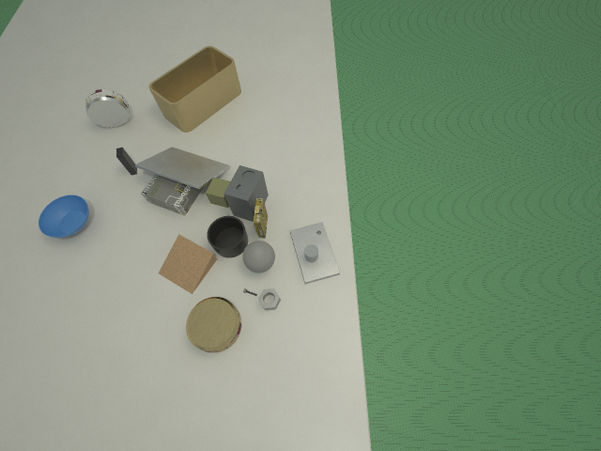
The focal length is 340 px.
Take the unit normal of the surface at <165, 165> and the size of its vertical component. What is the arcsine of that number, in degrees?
61

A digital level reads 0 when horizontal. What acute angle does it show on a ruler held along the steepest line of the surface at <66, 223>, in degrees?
1

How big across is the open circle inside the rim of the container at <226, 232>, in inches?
2.4

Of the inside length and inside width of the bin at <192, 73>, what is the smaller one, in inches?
3.4

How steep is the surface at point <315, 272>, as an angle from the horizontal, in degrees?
0

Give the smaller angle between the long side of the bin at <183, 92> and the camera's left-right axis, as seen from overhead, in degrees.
48

